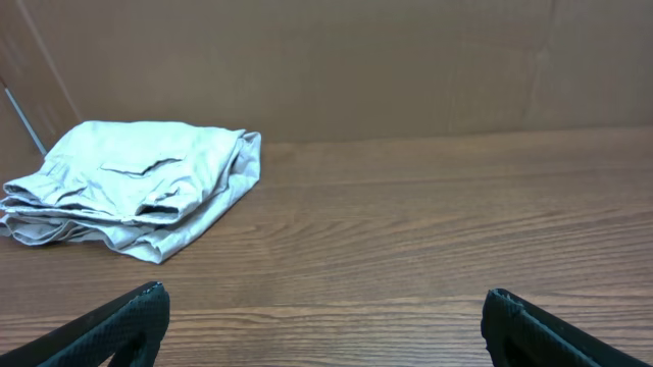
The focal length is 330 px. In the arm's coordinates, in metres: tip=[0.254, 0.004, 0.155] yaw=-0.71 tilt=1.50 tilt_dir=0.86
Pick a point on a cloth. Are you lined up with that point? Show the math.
Cloth: at (137, 182)
Going straight down, the gripper lands: below the picture
Gap right in the picture ≈ -0.251 m
Gap up in the picture ≈ 0.303 m
Picture right, in the arm's axes = (cos(yaw), sin(yaw)) = (cos(-0.71), sin(-0.71)) = (0.758, -0.652)
Picture up, in the arm's axes = (-sin(yaw), cos(yaw)) = (0.652, 0.758)
Move = gap right × picture right + gap up × picture up = -0.251 × (0.758, -0.652) + 0.303 × (0.652, 0.758) = (0.007, 0.393) m
Goal = tip + move = (0.254, 0.004) + (0.007, 0.393) = (0.261, 0.397) m
Length of the move = √(0.007² + 0.393²) = 0.393 m
Lined up (within 0.02 m)? 0.393 ≥ 0.02, so no
